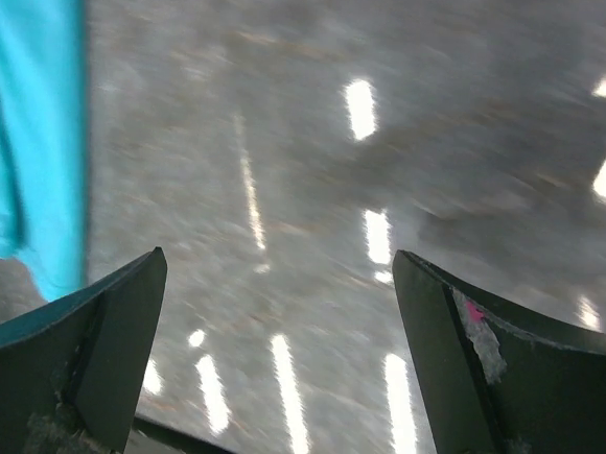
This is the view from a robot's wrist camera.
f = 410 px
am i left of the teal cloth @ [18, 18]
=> no
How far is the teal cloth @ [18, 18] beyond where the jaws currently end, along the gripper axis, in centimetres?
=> 14.9
